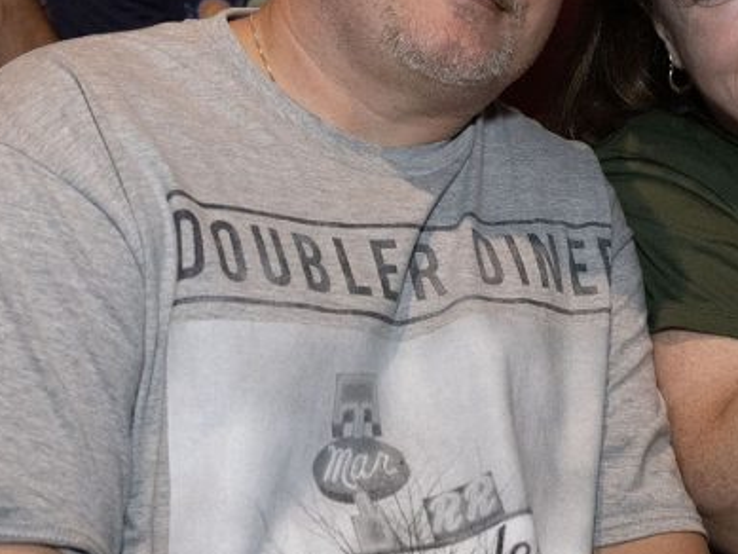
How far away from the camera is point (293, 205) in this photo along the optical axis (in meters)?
1.39

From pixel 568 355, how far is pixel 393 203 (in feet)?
0.63

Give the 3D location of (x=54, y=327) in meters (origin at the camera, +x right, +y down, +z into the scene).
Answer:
(-0.21, 0.03, 1.26)

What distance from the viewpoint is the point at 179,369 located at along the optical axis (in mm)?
1297

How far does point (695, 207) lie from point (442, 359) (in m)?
0.38

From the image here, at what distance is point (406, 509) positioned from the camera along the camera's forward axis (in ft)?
4.38

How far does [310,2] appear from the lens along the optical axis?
4.90 feet

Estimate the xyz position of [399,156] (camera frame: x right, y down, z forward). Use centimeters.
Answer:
(3, -10, 148)

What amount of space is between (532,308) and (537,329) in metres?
0.02

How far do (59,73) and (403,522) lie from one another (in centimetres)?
43

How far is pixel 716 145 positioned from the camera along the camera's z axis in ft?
5.67

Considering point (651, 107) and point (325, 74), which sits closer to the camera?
point (325, 74)

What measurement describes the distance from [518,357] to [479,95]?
22cm

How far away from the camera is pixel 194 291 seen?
51.5 inches

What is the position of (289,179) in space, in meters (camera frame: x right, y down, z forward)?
(-0.06, -0.08, 1.41)

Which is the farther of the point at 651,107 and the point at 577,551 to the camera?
the point at 651,107

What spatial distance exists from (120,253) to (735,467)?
557 mm

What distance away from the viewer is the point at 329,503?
132cm

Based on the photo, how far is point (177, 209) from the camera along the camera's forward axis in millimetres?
1330

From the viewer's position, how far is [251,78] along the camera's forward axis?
4.81 feet
